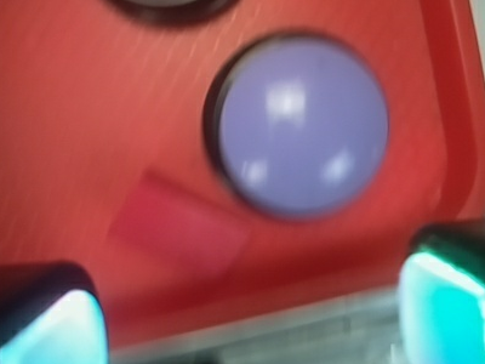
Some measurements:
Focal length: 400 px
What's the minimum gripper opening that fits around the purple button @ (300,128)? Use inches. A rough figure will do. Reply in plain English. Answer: It's about 3 inches across.
